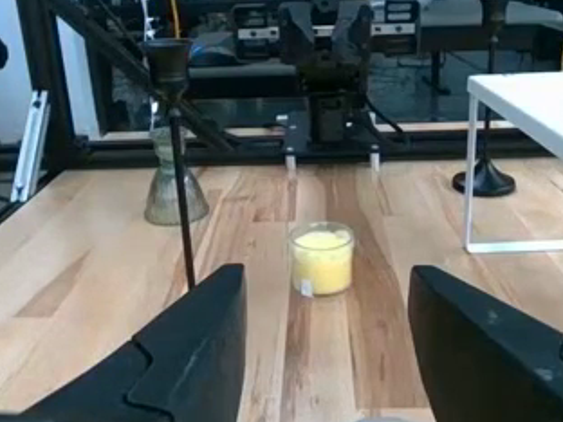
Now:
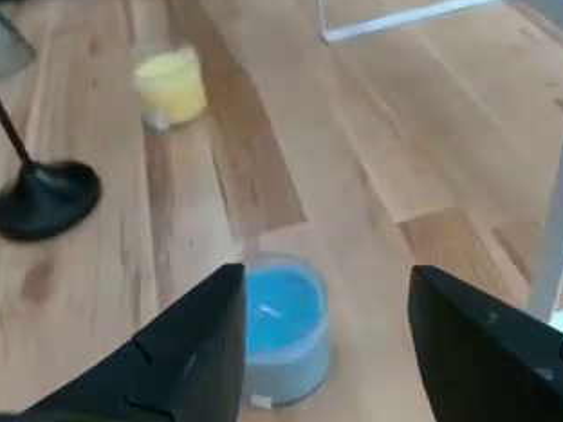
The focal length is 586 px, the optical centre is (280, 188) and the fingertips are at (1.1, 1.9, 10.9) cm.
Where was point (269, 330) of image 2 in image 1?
out of view
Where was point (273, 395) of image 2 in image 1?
out of view
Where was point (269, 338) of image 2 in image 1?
out of view
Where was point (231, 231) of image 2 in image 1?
[356, 397]
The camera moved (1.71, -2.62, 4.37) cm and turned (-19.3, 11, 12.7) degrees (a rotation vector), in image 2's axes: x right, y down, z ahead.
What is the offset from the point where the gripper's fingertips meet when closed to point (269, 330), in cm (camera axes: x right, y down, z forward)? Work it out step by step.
Match in image 1: out of view, so can't triangulate
Depth by eye ≈ 24.5 cm
Right of the camera = (x − centre x) × depth ÷ focal length = (269 − 280) × 24.5 ÷ 586 = -0.5 cm
Down from the camera = (y − centre y) × depth ÷ focal length = (330 − 188) × 24.5 ÷ 586 = 5.9 cm
From the fingertips = (right, down, depth) − fingertips = (-0.5, 5.9, 24.5) − (1.1, 1.9, 10.9) = (-1.6, 4.0, 13.6) cm
Between the fingers? no
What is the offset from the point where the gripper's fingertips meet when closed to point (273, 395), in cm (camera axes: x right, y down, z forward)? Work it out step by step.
Match in image 1: out of view, so can't triangulate
Depth by eye ≈ 24.9 cm
Right of the camera = (x − centre x) × depth ÷ focal length = (273 − 280) × 24.9 ÷ 586 = -0.3 cm
Down from the camera = (y − centre y) × depth ÷ focal length = (395 − 188) × 24.9 ÷ 586 = 8.8 cm
From the fingertips = (right, down, depth) − fingertips = (-0.3, 8.8, 24.9) − (1.1, 1.9, 10.9) = (-1.4, 6.9, 14.0) cm
Between the fingers? no
